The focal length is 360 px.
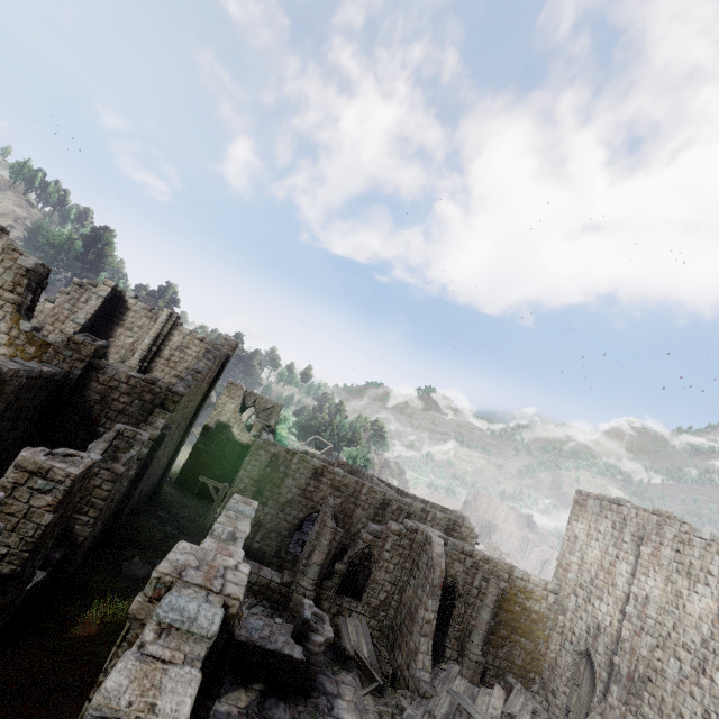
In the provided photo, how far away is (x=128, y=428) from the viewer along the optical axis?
14.5 m

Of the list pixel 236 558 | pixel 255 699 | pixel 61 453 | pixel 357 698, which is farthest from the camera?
pixel 357 698

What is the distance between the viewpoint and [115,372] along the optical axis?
1859 centimetres

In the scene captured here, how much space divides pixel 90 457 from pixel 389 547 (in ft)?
50.5

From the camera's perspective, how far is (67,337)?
17875 mm

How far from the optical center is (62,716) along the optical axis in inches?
359

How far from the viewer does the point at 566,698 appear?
757 inches

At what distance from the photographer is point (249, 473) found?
22.0 metres

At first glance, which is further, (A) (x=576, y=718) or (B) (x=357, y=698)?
(A) (x=576, y=718)

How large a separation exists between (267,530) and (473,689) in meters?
12.9

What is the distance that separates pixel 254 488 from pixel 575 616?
1997 cm

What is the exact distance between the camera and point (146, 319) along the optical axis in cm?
2775

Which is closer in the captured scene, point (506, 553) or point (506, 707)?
point (506, 707)

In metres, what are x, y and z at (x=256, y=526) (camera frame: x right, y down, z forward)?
(-6.26, 10.17, 21.91)

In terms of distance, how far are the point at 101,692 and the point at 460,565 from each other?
21.2m

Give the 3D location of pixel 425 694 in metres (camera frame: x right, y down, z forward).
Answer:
(2.64, 13.45, 14.42)

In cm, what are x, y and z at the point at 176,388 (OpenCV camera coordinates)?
(-979, 154, 1928)

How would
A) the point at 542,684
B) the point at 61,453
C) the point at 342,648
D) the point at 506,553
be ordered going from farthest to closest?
the point at 506,553
the point at 542,684
the point at 342,648
the point at 61,453

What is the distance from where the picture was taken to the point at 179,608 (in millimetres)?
4340

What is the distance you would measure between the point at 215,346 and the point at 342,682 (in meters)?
20.3

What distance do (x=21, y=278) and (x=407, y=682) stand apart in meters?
26.2

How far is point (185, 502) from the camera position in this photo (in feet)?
92.6

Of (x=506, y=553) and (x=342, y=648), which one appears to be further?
(x=506, y=553)
